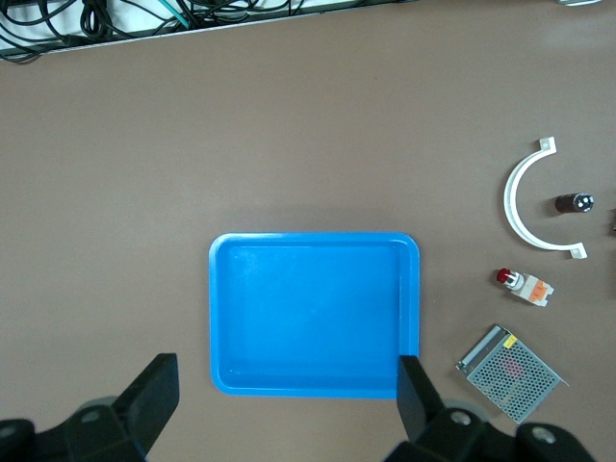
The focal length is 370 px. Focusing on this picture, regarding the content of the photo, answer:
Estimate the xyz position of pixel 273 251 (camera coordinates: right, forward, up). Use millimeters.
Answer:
(-62, 621, -27)

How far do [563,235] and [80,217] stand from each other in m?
0.809

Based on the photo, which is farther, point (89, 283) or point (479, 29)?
point (89, 283)

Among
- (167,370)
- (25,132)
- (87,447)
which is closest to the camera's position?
(87,447)

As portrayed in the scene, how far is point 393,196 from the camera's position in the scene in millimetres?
613

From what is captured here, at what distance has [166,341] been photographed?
0.637 m

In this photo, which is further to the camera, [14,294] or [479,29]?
[14,294]

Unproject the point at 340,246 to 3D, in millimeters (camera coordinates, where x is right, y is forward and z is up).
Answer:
(48, 615, -19)

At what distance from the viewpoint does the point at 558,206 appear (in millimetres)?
592

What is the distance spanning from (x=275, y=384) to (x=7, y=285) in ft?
1.640

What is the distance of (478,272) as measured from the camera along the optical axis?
0.610m

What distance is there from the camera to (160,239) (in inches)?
24.92

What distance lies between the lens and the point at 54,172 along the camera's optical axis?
0.639 metres

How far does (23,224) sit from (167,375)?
0.675 m

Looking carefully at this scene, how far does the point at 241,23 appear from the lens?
61.8 cm

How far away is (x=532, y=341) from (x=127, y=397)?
2.165ft

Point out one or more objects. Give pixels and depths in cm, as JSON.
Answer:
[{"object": "blue tray", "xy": [286, 370], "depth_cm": 62.6}]

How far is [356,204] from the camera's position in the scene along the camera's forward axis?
2.022 feet
